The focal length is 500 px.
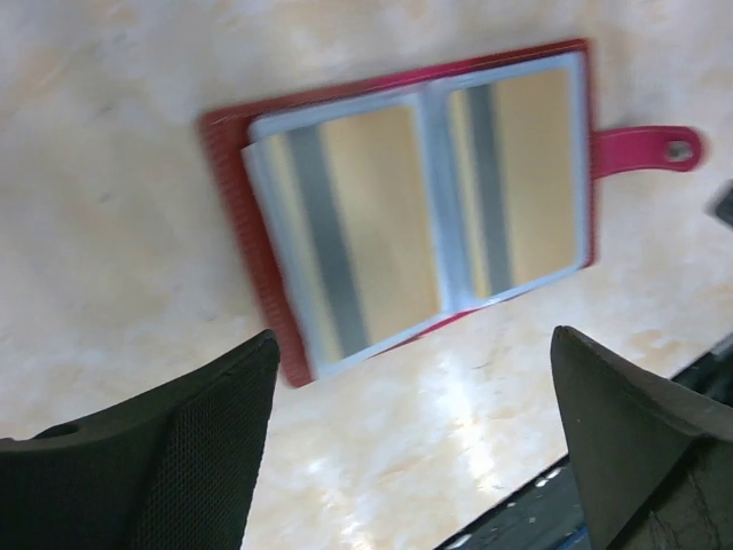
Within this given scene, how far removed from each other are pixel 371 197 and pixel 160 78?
0.075 m

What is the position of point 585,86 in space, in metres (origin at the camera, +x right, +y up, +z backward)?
(0.094, 0.080, -0.202)

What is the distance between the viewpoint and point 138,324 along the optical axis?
0.174 metres

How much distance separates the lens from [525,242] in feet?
0.680

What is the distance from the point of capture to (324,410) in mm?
211

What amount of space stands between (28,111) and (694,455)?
17.7 centimetres

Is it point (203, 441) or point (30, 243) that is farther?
point (30, 243)

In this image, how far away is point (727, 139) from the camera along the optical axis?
0.253m

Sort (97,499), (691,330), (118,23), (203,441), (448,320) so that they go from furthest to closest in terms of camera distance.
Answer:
(691,330) > (448,320) > (118,23) > (203,441) > (97,499)

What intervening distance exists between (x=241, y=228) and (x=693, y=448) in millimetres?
143

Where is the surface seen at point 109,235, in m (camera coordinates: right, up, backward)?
(-0.079, 0.012, -0.162)

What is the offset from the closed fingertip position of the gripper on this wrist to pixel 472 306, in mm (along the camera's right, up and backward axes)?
(30, 6, -61)

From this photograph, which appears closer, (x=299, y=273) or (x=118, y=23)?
(x=118, y=23)

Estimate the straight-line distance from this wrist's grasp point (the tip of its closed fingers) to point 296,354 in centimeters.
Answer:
6.2

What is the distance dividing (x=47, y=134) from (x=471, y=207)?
5.49 inches

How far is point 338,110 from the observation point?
0.546 feet

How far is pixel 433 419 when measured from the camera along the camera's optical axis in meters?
0.235

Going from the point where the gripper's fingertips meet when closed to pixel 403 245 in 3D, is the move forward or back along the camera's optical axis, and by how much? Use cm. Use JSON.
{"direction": "forward", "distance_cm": 4.1}

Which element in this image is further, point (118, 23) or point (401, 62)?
point (401, 62)

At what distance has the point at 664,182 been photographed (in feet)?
0.804

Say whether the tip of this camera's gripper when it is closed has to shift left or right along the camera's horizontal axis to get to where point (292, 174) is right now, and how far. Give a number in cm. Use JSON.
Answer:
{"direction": "left", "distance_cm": 3.9}

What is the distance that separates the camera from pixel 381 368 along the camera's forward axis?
21.5cm

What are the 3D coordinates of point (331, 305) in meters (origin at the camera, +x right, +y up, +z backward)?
(-0.012, -0.011, -0.185)

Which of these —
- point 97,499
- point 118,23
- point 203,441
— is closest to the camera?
point 97,499

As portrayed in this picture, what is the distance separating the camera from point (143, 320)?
0.174 metres

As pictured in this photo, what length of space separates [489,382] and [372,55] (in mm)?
158

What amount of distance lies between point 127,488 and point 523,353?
20.7 cm
